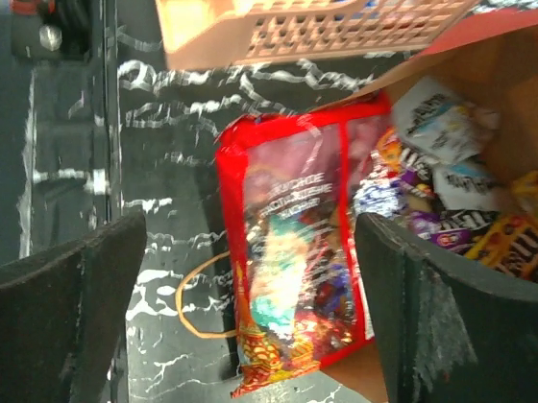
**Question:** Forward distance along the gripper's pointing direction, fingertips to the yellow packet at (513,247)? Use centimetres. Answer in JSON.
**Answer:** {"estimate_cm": 9.4}

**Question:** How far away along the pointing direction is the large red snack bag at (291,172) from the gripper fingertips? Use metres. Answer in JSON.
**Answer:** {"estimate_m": 0.098}

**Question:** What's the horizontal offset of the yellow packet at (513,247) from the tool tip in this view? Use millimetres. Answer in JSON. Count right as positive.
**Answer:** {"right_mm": 247}

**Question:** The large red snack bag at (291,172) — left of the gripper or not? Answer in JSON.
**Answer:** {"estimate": false}

